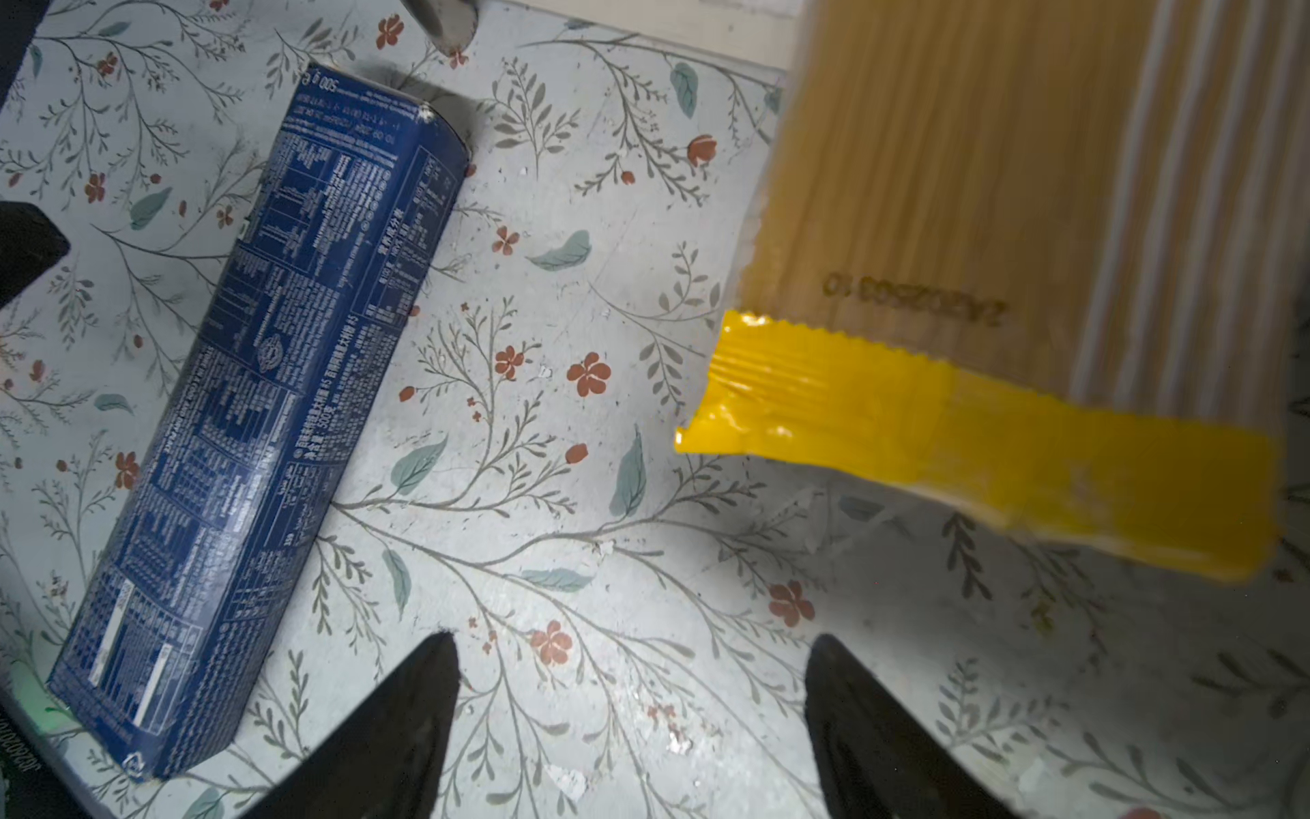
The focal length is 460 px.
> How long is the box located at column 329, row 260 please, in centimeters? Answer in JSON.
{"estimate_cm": 26.5}
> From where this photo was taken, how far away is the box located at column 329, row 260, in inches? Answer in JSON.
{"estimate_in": 6.9}
